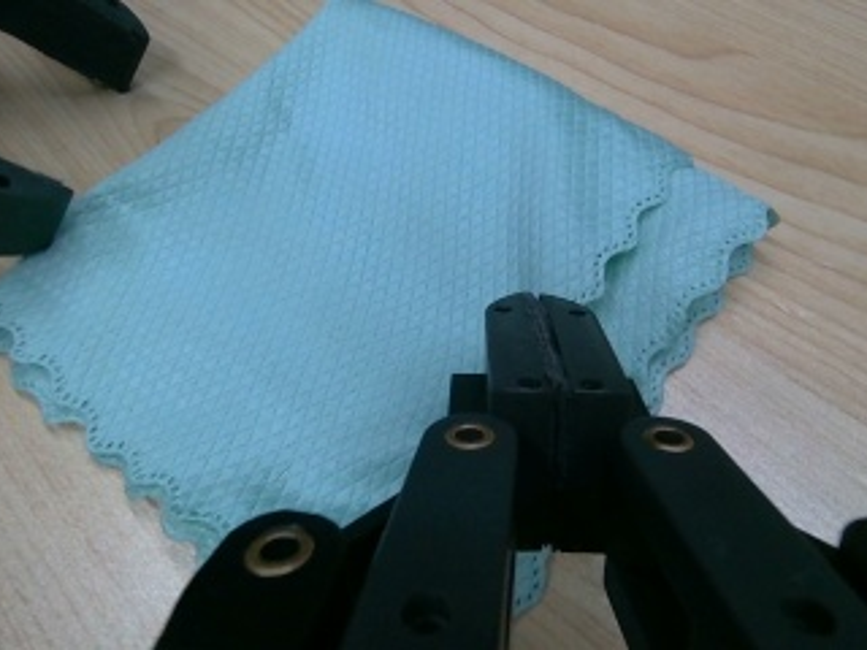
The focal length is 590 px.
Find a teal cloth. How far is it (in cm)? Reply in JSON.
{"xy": [237, 323], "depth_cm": 12.7}
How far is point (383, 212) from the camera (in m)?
0.139
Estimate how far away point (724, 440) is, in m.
0.112
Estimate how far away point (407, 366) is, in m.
0.107
